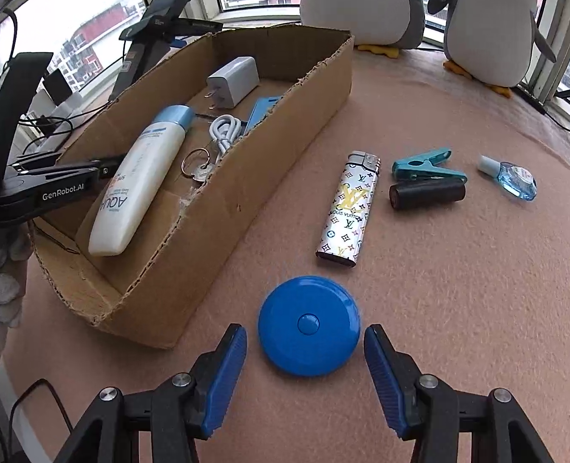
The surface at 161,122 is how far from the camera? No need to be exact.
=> 188 mm
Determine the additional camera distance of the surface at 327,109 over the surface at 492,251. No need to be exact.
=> 46 mm
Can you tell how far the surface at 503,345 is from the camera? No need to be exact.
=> 107 mm
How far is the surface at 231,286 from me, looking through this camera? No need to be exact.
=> 146 mm
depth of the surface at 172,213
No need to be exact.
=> 176 mm
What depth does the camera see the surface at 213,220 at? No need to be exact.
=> 119 mm
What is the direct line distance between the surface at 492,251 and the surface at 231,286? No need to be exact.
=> 170 mm
